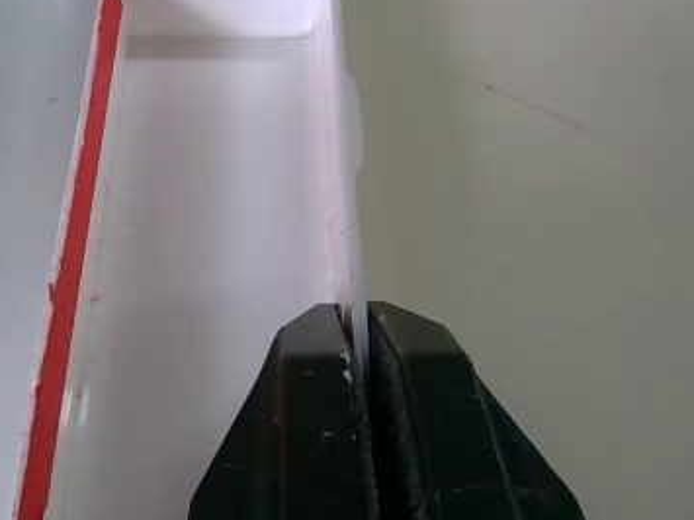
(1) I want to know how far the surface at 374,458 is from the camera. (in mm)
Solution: 75 mm
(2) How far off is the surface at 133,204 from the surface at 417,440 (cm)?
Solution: 6.7 cm
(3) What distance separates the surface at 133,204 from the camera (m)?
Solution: 0.117 m
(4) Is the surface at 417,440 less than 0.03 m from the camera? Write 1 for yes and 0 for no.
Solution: 0
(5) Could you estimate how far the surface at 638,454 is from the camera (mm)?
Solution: 102 mm
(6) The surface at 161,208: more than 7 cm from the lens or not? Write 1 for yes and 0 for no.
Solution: 1
